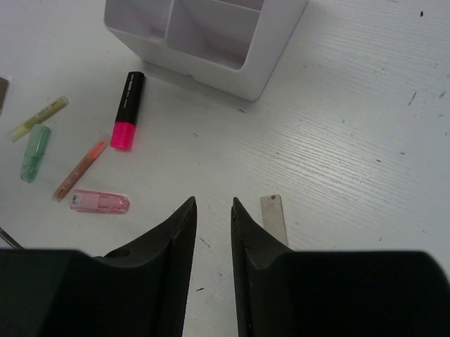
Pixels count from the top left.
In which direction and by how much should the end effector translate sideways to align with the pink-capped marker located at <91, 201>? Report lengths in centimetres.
16.3 centimetres left
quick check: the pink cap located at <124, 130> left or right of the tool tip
left
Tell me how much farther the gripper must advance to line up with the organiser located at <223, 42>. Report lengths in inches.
9.0 inches
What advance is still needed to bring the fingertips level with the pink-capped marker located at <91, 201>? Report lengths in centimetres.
10.8 centimetres
